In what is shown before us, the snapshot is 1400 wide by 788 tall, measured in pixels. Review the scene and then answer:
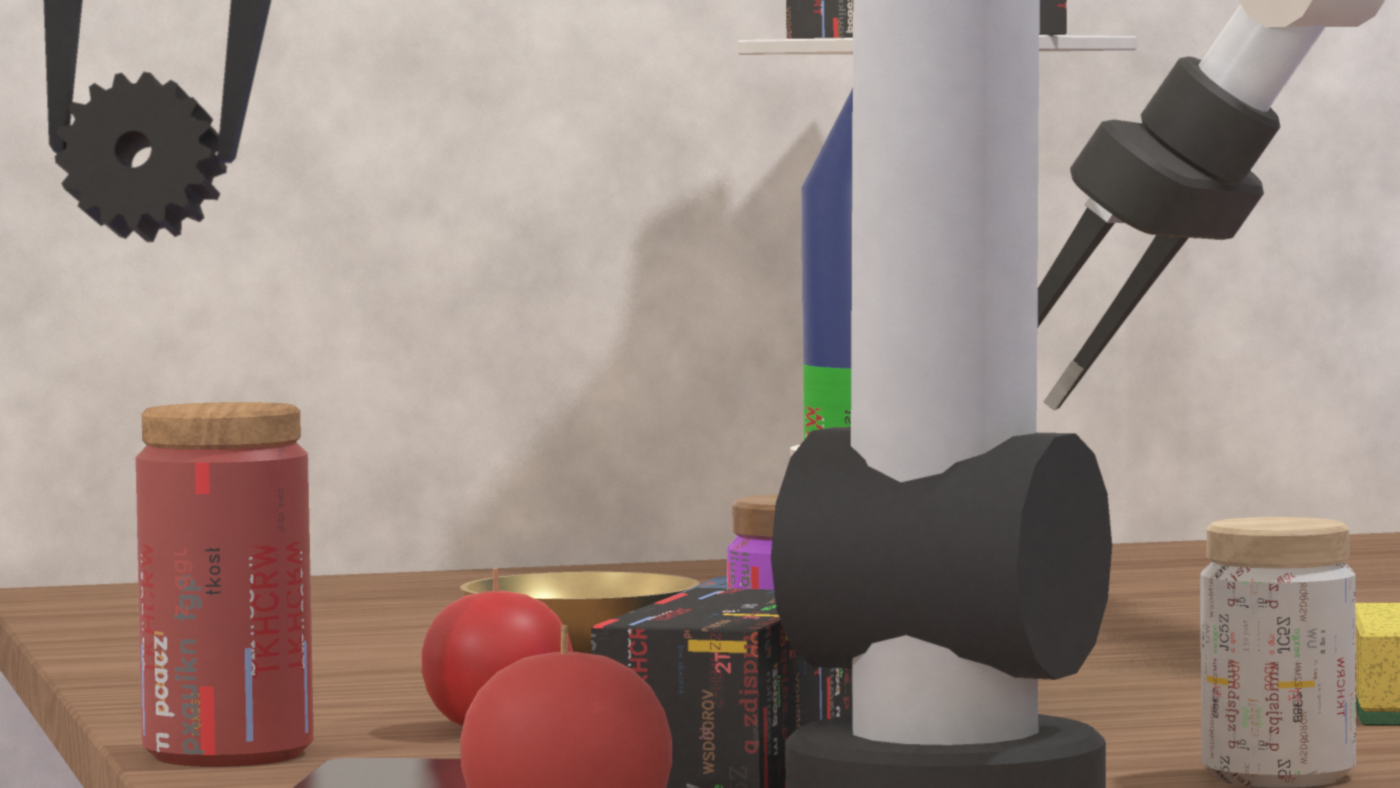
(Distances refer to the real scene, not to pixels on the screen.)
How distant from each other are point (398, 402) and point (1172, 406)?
1.540 ft

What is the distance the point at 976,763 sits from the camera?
162.5cm

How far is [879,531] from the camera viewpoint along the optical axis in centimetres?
164.2

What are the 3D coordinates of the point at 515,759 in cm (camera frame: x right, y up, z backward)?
(-6.6, -13.1, -160.6)

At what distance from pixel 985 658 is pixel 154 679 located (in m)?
0.392

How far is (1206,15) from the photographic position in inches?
104.93

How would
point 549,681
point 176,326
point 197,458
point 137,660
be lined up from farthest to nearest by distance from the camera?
point 176,326
point 137,660
point 197,458
point 549,681

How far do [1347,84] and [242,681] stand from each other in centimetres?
107.2

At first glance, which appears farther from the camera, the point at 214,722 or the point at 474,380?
the point at 474,380

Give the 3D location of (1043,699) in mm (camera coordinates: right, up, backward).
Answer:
(155, -138, -2013)

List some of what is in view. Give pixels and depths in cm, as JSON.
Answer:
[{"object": "jar", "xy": [224, 584], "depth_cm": 183.6}]

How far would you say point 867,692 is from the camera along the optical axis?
1.664 meters

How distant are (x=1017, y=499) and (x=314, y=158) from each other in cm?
99.4

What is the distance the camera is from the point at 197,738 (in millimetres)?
1841

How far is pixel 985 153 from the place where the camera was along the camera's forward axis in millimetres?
1640

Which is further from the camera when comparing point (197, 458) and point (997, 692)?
point (197, 458)

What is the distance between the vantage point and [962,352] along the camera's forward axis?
5.384ft

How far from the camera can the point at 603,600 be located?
213.6cm
